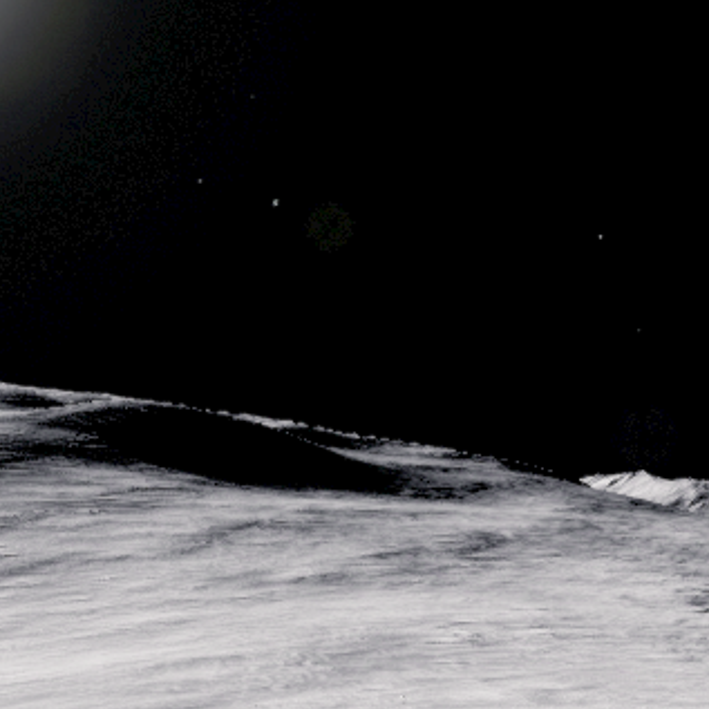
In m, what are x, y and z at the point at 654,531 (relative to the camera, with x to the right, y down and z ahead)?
(32.46, 19.24, 73.42)

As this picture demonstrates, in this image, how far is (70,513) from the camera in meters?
59.9

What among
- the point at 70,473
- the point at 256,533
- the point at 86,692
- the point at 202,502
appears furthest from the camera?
the point at 70,473

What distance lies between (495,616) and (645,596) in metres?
12.6

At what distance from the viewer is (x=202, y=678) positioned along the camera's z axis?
17160 mm

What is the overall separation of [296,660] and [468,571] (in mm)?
23985

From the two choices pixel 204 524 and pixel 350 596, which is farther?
pixel 204 524

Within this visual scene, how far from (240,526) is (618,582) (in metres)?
28.5

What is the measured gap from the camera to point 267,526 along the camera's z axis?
56924mm

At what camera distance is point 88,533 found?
5220cm

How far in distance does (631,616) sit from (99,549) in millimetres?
32197

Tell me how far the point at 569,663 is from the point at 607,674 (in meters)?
2.01

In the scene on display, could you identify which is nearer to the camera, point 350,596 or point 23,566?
point 350,596

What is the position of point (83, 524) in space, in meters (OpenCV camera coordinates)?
(-18.54, 12.17, 55.44)

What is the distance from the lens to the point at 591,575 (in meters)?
42.0

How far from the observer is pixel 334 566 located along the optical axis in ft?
136

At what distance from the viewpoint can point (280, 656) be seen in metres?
20.1

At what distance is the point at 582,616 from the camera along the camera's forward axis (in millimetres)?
28171

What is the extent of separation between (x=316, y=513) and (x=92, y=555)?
24.4 metres

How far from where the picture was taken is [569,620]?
26.9 m

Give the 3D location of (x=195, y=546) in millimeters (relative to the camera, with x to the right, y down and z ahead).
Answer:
(-9408, 12174, 47856)

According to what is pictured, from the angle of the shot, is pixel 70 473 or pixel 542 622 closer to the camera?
pixel 542 622

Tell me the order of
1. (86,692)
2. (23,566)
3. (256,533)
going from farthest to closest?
(256,533)
(23,566)
(86,692)
